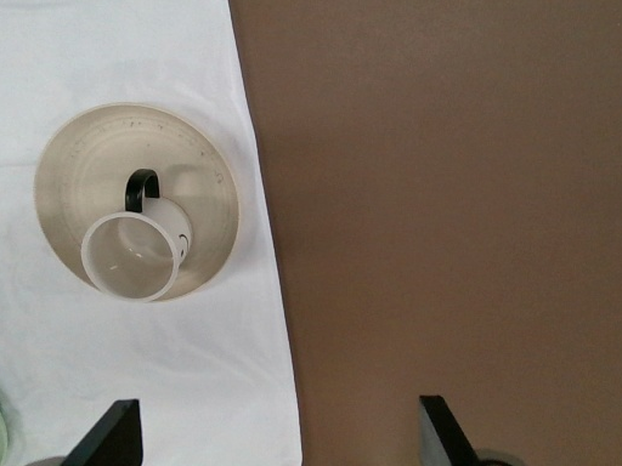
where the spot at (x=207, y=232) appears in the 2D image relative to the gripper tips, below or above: Above.
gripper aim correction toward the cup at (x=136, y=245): Left 190 mm, then up 2 mm.
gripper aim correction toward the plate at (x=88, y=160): Left 233 mm, then up 100 mm.
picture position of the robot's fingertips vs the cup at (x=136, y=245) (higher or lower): Lower.
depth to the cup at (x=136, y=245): 548 mm.
